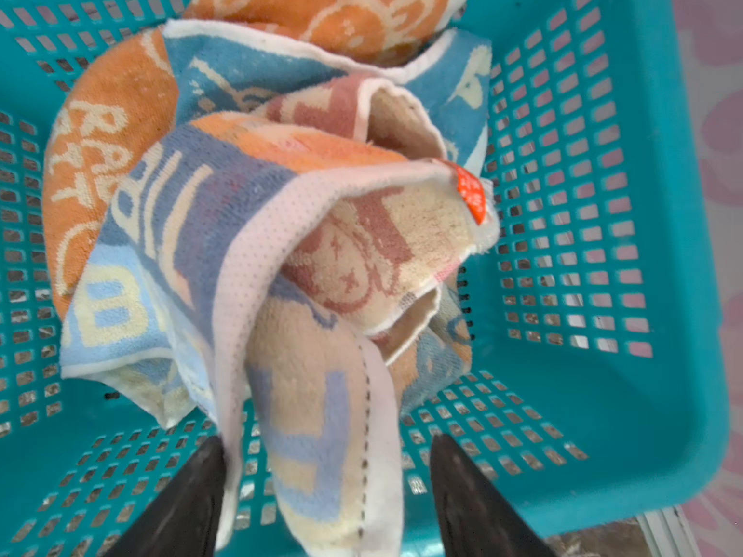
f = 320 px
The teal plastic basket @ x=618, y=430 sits 6 inches from the gripper's fingertips.
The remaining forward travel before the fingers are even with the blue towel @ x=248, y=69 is 4 inches.
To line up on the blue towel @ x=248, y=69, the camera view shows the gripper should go up.
